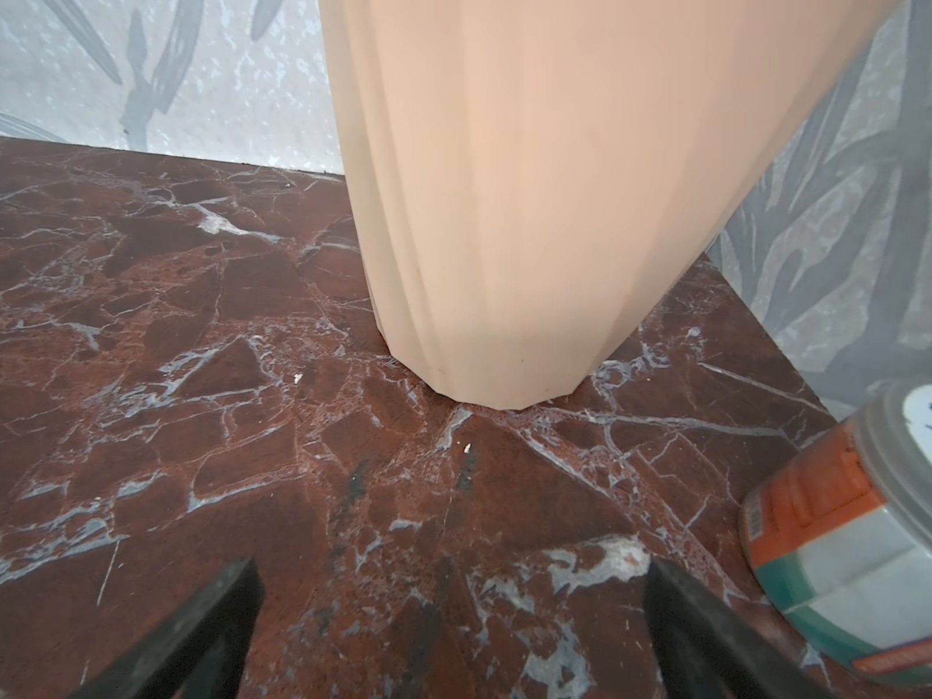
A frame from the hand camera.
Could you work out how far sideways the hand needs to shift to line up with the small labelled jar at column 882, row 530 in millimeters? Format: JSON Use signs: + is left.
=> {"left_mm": -154}
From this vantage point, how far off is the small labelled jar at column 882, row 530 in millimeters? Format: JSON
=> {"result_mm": 137}
